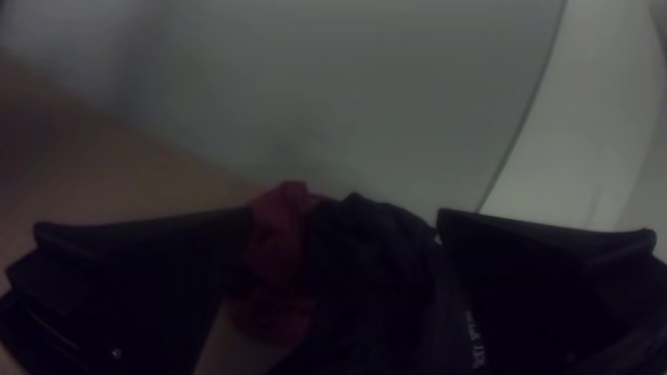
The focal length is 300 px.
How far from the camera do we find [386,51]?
58.4 centimetres

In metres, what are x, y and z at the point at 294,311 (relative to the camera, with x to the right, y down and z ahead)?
(-0.037, 0.116, 0.257)

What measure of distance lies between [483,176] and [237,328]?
71.9 cm

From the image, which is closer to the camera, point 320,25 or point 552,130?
point 320,25

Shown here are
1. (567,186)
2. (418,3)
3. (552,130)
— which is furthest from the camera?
(567,186)

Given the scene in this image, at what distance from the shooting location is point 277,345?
0.255m

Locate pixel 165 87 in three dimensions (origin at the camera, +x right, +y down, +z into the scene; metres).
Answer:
(-0.387, -0.212, 0.565)

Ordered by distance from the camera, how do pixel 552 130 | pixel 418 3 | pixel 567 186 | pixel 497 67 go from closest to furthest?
pixel 418 3, pixel 497 67, pixel 552 130, pixel 567 186

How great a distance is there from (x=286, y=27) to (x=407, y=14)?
10.58 inches

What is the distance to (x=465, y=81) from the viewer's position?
0.626 metres

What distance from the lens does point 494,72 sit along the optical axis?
622 mm

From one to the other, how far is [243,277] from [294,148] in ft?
1.380

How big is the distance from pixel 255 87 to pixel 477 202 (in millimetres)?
659

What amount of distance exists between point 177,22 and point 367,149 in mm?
529

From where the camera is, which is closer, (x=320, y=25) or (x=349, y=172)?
(x=320, y=25)

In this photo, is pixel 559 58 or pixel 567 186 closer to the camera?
pixel 559 58

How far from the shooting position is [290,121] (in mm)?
628

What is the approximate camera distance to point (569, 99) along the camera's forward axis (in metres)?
0.670

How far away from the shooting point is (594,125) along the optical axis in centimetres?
71.8

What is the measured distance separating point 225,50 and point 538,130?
0.859 m

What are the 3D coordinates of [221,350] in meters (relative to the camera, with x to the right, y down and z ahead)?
(-0.099, 0.149, 0.221)

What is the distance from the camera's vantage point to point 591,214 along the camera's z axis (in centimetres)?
88.3

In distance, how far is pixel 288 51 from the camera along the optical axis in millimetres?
566
